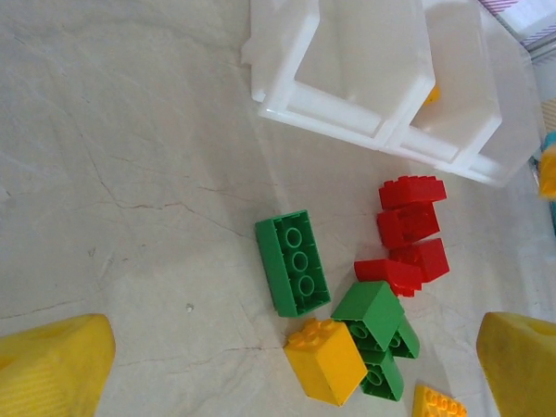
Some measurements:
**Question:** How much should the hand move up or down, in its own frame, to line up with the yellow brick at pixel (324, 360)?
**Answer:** 0.113 meters down

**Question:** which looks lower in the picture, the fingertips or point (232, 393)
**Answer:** point (232, 393)

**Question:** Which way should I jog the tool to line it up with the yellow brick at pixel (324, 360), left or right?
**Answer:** right

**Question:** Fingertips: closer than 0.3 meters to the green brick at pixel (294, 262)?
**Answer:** yes

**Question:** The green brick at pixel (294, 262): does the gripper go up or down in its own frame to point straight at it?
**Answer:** down

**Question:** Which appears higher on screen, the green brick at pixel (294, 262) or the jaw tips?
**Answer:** the green brick at pixel (294, 262)

